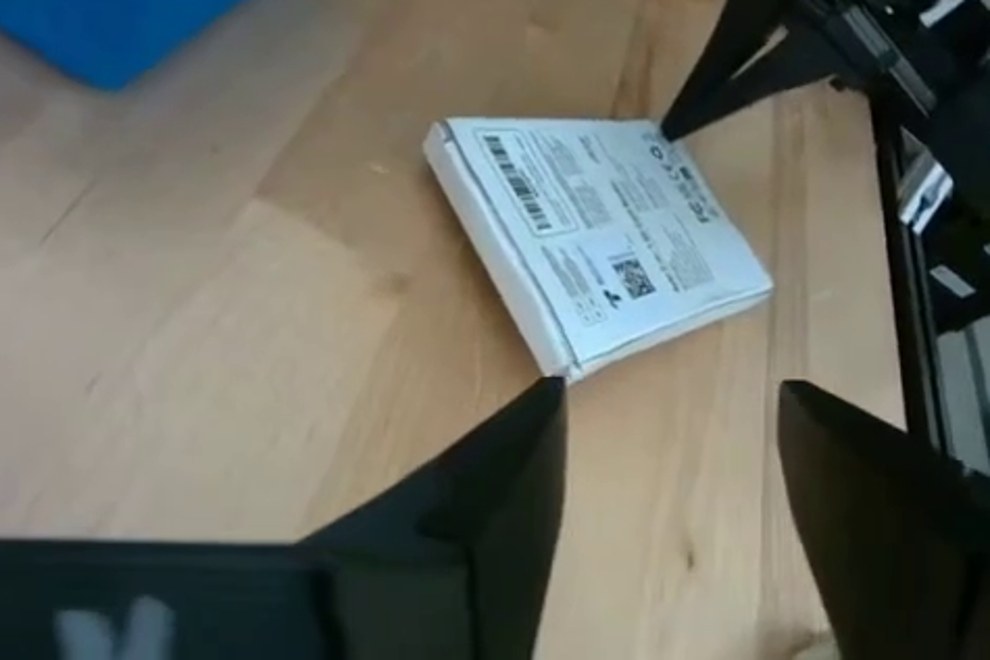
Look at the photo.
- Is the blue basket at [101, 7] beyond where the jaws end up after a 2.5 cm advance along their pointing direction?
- yes
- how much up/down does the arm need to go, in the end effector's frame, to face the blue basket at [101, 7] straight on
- up: 6.4 cm
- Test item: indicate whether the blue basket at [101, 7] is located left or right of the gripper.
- left
